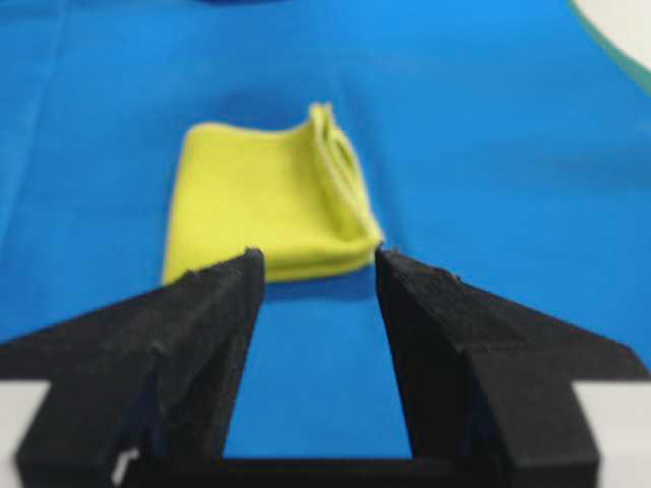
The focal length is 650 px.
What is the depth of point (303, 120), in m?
0.515
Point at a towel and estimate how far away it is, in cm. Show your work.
Pixel: (267, 201)
Endpoints: (170, 209), (363, 185)
Size in pixels = sqrt((363 - 170)**2 + (209 - 185)**2) = 194 px
True size ~ 13.3 cm
Distance = focal length * true size / size in pixels = 650 * 13.3 / 194 = 44.6 cm
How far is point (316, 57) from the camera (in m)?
0.565
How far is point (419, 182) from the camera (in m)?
0.462
